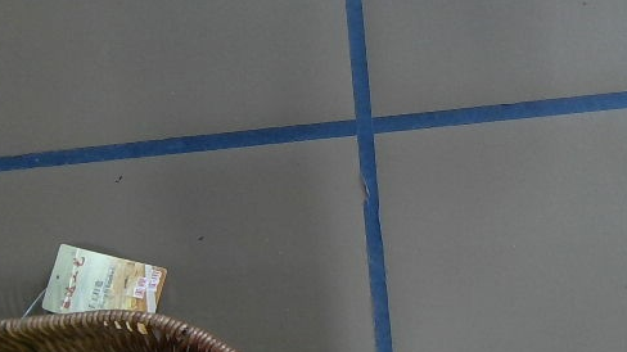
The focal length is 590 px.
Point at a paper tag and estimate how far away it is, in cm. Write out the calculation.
Pixel: (104, 280)
Opposite edges: (50, 276), (159, 302)
Apparent size = √((159 - 50)² + (302 - 276)²) = 112 px
True size ≈ 7.2 cm
Distance = focal length × true size / apparent size = 590 × 7.2 / 112 = 37.9 cm
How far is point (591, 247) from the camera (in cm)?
36.1
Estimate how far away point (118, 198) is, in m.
0.379
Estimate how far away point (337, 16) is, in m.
0.370
